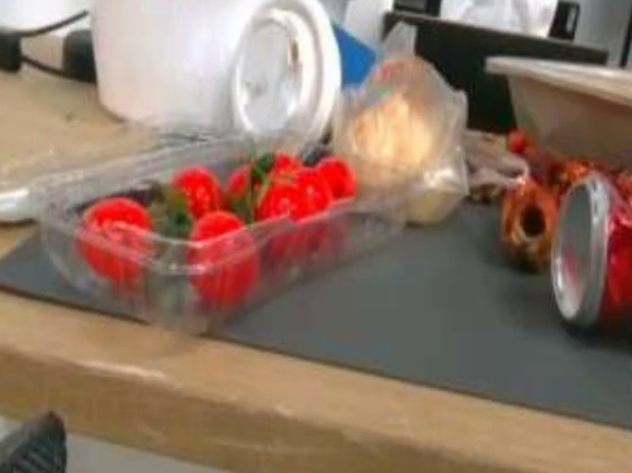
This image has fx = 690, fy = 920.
<question>In terms of depth, which comes first from the camera: pixel [631, 230] or pixel [148, 401]? Reply in plain English.</question>
<answer>The closer one is pixel [148, 401].</answer>
<question>How far away from the viewer does pixel [556, 57] sit? Reply in plain English.</question>
<answer>698 mm.</answer>
<question>Which is farther out, pixel [2, 21] or pixel [226, 347]? Reply in plain English.</question>
<answer>Pixel [2, 21] is further away.</answer>
